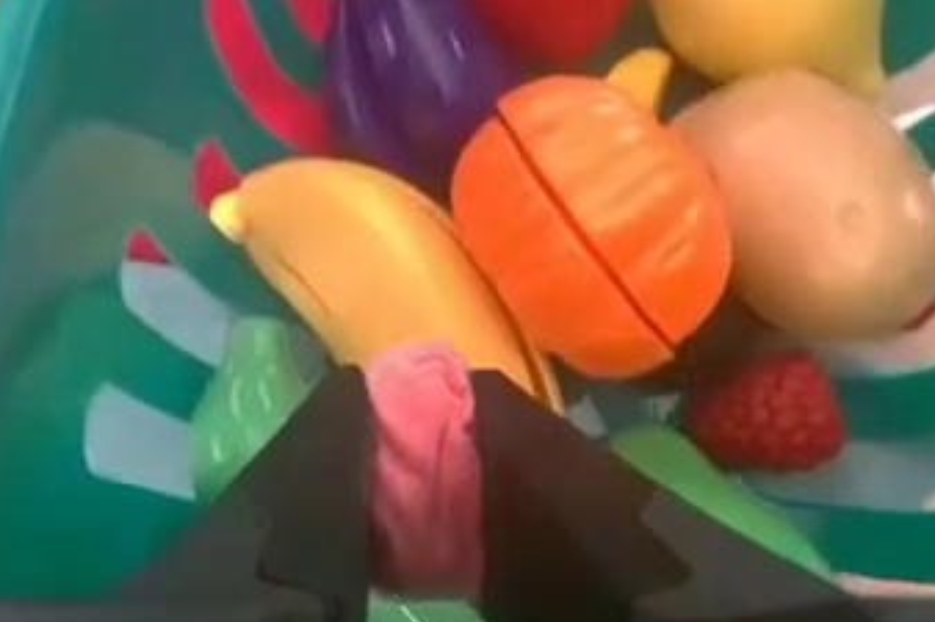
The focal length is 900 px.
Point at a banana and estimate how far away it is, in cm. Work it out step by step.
Location: (347, 236)
Edge pixels: (333, 355), (458, 241)
Span in the image = √((458 - 333)² + (355 - 241)²) = 169 px
Real span ≈ 3.1 cm
Depth = focal length · real span / span in the image = 900 · 3.1 / 169 = 16.5 cm
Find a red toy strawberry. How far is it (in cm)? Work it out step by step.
Location: (764, 421)
Edge pixels: (694, 442), (833, 395)
Span in the image = √((833 - 694)² + (442 - 395)²) = 147 px
Real span ≈ 2.6 cm
Depth = focal length · real span / span in the image = 900 · 2.6 / 147 = 15.9 cm
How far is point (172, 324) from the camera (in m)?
0.163
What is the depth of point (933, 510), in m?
0.160
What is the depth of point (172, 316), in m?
0.163
